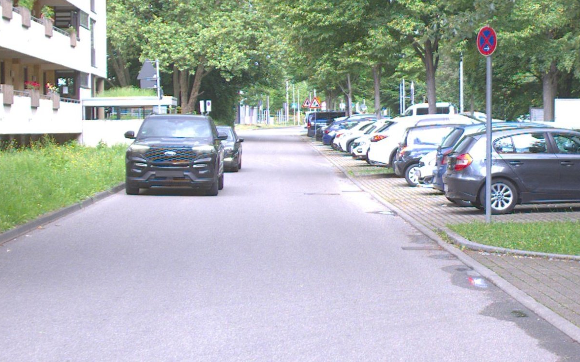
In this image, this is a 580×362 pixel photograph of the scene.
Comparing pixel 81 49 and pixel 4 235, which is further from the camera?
pixel 81 49

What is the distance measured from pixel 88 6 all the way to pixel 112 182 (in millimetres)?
44495

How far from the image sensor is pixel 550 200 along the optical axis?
27.3 metres

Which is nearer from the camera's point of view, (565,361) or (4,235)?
(565,361)

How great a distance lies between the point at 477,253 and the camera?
2014 cm

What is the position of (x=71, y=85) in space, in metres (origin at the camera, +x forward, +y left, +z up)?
(65.35, 8.56, 3.74)

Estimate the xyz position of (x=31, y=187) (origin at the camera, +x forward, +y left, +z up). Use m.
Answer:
(26.62, 4.13, -0.10)

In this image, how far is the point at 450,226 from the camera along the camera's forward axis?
82.0 feet

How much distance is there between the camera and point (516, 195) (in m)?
27.3

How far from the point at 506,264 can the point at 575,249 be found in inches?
54.4

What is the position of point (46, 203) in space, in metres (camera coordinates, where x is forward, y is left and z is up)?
(25.12, 3.66, -0.33)

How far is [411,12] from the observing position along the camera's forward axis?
45.7m

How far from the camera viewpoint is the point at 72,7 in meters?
74.2

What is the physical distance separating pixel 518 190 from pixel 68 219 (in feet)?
24.1

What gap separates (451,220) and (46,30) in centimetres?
3447

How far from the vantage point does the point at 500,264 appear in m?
18.5

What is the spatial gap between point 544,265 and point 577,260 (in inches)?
20.9

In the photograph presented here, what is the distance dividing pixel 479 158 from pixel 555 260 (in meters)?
8.42

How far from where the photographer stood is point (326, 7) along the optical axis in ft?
152

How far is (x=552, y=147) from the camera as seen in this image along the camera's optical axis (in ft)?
91.3

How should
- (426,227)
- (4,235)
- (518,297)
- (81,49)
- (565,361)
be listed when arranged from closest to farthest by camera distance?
(565,361) → (518,297) → (4,235) → (426,227) → (81,49)

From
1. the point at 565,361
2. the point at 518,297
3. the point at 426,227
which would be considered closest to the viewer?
the point at 565,361

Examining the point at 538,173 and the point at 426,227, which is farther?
the point at 538,173
